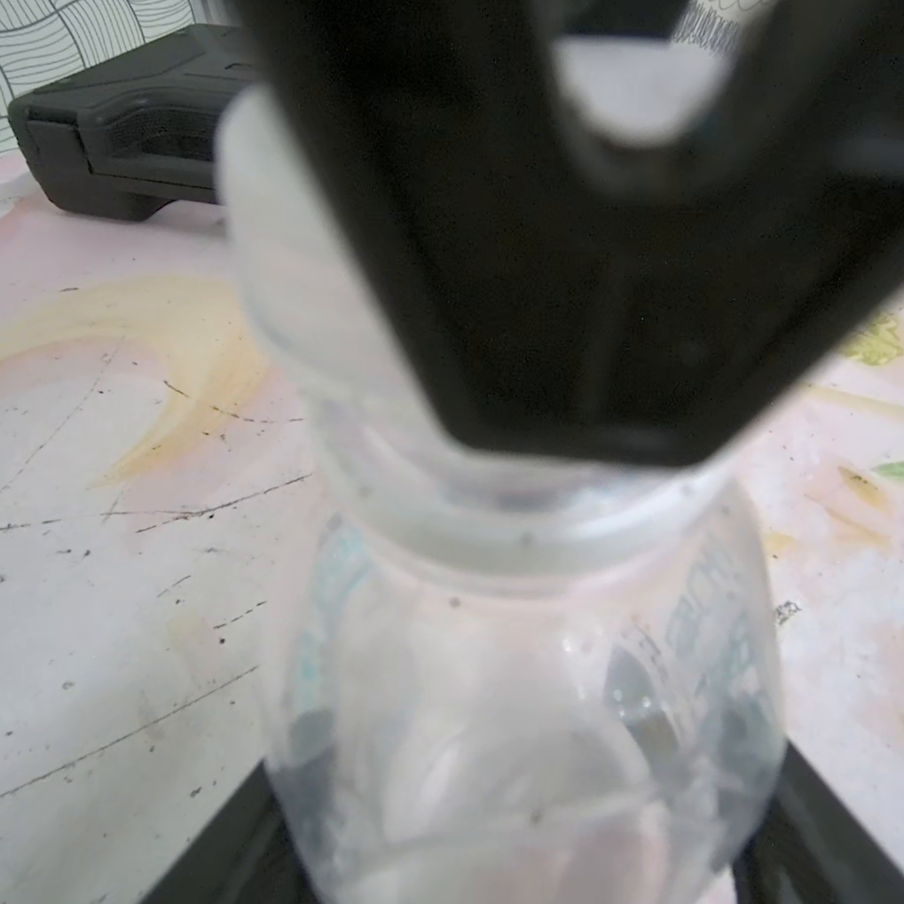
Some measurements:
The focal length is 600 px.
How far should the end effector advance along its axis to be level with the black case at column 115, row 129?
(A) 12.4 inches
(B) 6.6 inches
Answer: A
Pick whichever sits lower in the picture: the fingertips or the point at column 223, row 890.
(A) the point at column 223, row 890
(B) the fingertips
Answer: A
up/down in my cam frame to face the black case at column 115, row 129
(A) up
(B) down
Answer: A
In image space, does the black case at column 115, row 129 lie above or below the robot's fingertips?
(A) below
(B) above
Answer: B
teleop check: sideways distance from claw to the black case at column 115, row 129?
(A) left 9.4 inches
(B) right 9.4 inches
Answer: A
